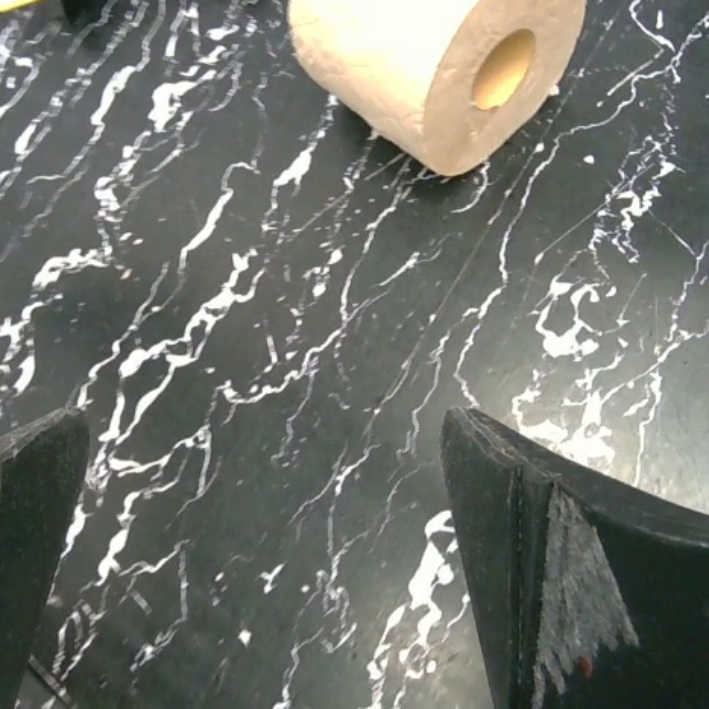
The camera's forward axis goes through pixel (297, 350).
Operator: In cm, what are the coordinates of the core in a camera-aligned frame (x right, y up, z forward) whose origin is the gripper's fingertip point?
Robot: (10.9, 15.3, 14.5)
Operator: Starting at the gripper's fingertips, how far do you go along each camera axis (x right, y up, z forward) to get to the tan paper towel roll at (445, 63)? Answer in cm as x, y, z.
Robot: (7.2, 14.0, 10.6)
